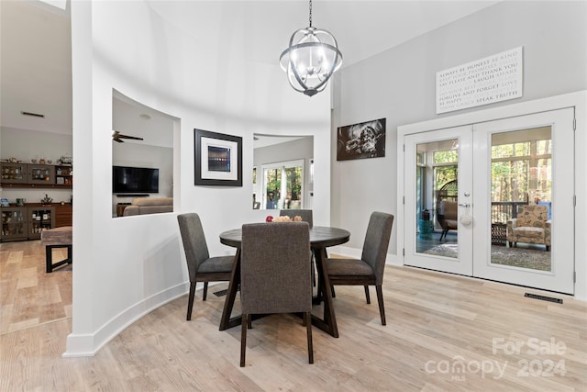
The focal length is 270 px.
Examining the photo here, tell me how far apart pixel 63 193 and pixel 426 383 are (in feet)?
29.3

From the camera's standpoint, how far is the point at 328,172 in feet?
13.6

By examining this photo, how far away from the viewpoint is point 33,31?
3.08 metres

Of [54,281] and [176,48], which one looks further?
[54,281]

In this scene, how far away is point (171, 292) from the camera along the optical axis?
2840 mm

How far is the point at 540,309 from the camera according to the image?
8.19 ft

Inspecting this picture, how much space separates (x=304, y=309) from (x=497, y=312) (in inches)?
75.3

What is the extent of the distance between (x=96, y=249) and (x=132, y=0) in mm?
2069

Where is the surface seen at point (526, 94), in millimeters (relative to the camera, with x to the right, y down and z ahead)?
(2557, -1120, 3023)

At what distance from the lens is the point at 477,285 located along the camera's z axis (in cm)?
317

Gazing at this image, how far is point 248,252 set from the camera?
1.69 metres

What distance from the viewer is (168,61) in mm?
2789

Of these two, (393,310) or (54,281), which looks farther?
(54,281)

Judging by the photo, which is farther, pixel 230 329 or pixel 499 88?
pixel 499 88

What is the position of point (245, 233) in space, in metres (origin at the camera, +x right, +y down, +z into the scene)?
(-0.29, 0.23, 1.67)

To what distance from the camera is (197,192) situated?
3.12 metres

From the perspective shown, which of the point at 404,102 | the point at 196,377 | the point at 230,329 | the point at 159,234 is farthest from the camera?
the point at 404,102

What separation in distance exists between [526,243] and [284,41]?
385 centimetres

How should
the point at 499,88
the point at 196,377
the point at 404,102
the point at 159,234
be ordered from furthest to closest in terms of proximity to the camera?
1. the point at 404,102
2. the point at 499,88
3. the point at 159,234
4. the point at 196,377

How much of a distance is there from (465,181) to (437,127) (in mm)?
788

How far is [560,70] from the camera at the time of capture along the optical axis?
111 inches

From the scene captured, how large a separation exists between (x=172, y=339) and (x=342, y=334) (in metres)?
1.27

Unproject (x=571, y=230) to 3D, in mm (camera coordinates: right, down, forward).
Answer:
(2814, 352, 2779)
